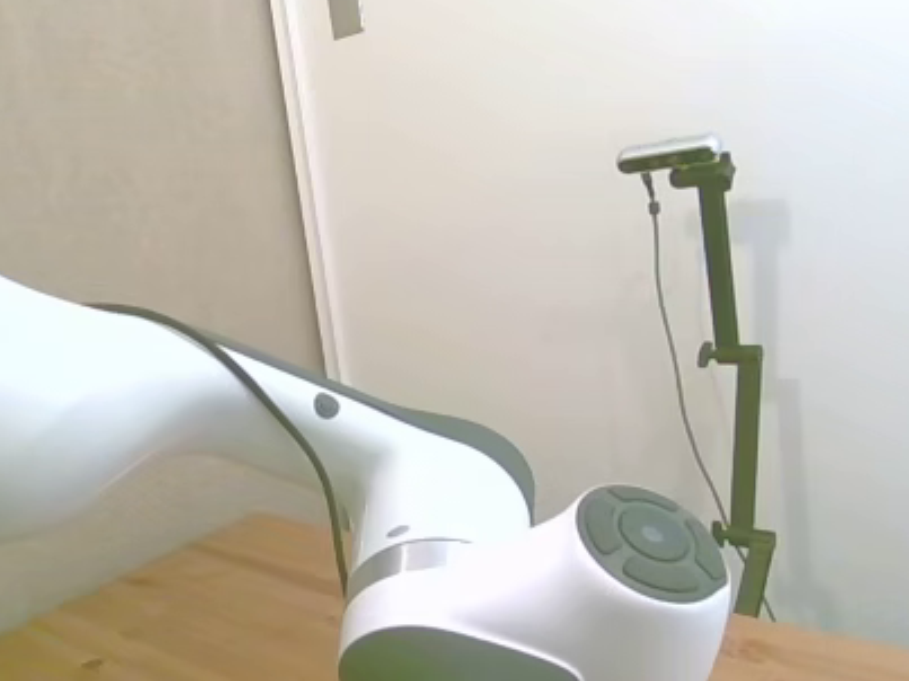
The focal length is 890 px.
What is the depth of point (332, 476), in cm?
47.8
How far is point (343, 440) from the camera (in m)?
0.461
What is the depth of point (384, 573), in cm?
40.9
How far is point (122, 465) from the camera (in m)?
0.373
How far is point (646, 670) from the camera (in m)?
0.380
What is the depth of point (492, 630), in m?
0.381
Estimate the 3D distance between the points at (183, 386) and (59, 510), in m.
0.078
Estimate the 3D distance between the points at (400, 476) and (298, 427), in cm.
5.8
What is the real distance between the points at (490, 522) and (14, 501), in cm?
21.5
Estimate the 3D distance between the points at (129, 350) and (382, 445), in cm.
14.8
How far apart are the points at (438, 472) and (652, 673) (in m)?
0.140
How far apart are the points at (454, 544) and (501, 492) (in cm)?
5.7
